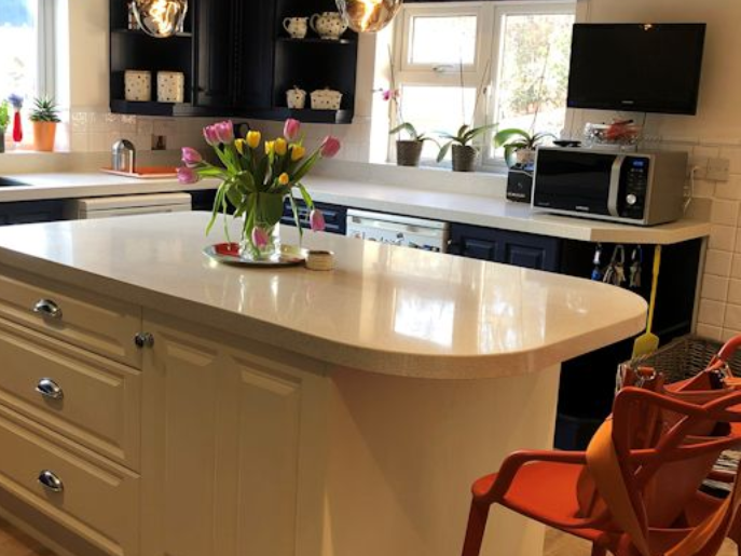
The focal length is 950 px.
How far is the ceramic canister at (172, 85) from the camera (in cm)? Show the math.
Opposite edges: (171, 71), (171, 103)
Physical span ~ 17.3 cm
Span in the image = 103 - 71 = 32 px
Distance from the camera = focal length * physical span / span in the image = 950 * 17.3 / 32 = 513.6 cm
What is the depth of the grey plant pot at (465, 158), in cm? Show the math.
Opposite edges: (463, 144), (463, 172)
Physical span ~ 14.3 cm
Span in the image = 172 - 144 = 28 px
Distance from the camera = focal length * physical span / span in the image = 950 * 14.3 / 28 = 485.2 cm
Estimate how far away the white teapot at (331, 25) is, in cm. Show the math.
Opposite edges: (309, 25), (347, 25)
Physical span ~ 19.9 cm
Span in the image = 347 - 309 = 38 px
Distance from the camera = focal length * physical span / span in the image = 950 * 19.9 / 38 = 497.5 cm
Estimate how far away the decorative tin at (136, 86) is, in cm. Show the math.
Opposite edges: (137, 70), (137, 102)
Physical span ~ 17.2 cm
Span in the image = 102 - 70 = 32 px
Distance from the camera = focal length * physical span / span in the image = 950 * 17.2 / 32 = 510.6 cm
